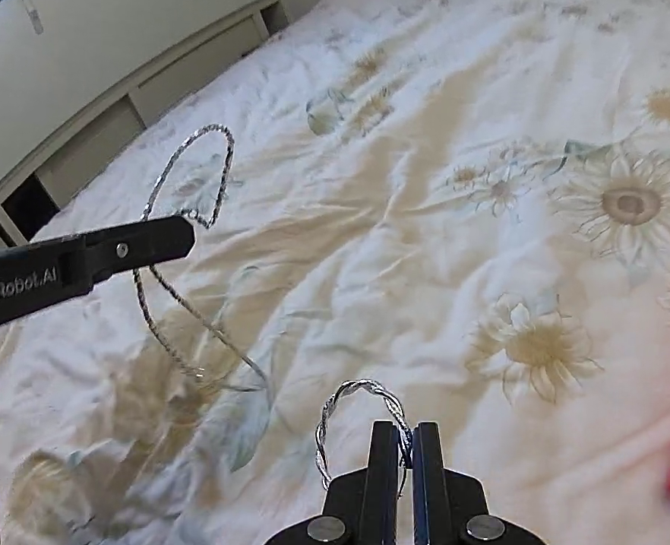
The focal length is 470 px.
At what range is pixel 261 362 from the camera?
35.0 centimetres

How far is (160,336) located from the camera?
379 mm

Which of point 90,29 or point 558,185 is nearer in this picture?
point 558,185

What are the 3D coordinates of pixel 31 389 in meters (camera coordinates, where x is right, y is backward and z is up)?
(-0.345, -0.433, -0.118)

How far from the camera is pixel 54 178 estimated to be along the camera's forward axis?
4.537 ft

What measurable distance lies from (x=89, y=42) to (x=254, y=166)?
4.220 feet

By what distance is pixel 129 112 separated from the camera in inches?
62.24

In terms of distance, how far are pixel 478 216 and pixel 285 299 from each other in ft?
0.57

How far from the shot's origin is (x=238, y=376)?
351 millimetres

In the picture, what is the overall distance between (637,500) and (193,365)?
1.078 ft

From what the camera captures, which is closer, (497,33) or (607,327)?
(607,327)

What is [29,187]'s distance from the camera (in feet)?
4.29

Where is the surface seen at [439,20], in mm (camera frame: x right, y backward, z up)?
(201, -877, 541)

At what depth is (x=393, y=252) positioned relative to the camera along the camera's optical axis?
1.243ft

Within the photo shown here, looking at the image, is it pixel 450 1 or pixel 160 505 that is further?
pixel 450 1

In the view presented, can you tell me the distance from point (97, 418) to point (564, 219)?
0.41 m

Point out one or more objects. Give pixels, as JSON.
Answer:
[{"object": "twisted bangle", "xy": [351, 405]}]

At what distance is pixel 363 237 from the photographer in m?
0.41
